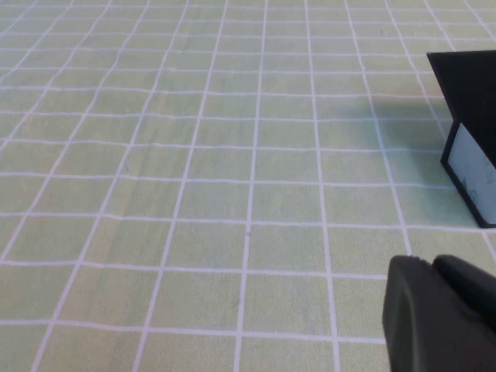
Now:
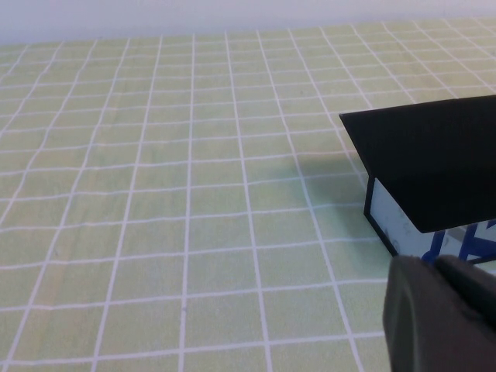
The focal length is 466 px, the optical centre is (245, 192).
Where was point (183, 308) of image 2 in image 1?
[247, 233]
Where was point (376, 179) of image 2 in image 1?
[461, 124]
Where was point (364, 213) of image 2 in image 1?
[441, 161]
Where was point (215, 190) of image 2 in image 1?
[283, 124]
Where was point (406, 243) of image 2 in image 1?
[486, 193]
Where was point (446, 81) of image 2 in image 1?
out of view
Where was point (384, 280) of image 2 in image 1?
[457, 229]
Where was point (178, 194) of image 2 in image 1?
[246, 124]
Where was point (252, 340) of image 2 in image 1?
[314, 270]
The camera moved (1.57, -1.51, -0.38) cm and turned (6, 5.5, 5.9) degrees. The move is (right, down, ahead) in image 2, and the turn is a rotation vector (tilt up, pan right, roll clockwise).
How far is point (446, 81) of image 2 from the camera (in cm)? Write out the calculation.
Same point in image 1: out of view, so can't triangulate
Depth by eye ≈ 54.8 cm
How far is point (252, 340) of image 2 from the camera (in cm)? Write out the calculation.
Same point in image 1: (314, 270)
Lens distortion: small
With the camera's turn undone = (314, 270) rotated by (-6, -5.5, -5.9) degrees = (280, 315)
Shift in x = 280 − 252 = 28 px
Pixels from centre = 280 − 245 = 35 px
Depth = (focal length × move right − pixels from centre × move ahead) / shift = (466 × 1.57 − 35 × (-0.38)) / 28 = (731.62 − (-13.3)) / 28 = 744.92 / 28 = 26.6 cm
